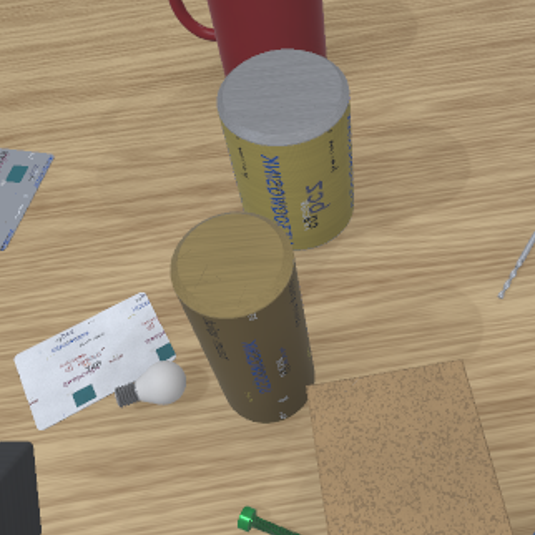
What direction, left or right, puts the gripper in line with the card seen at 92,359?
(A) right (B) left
(B)
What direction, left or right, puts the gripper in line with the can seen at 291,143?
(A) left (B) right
(A)
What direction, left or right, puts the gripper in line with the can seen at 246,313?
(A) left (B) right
(A)
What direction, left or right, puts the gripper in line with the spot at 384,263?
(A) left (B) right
(B)
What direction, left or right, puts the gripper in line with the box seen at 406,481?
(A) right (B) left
(A)
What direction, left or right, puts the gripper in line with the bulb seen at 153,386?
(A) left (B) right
(A)
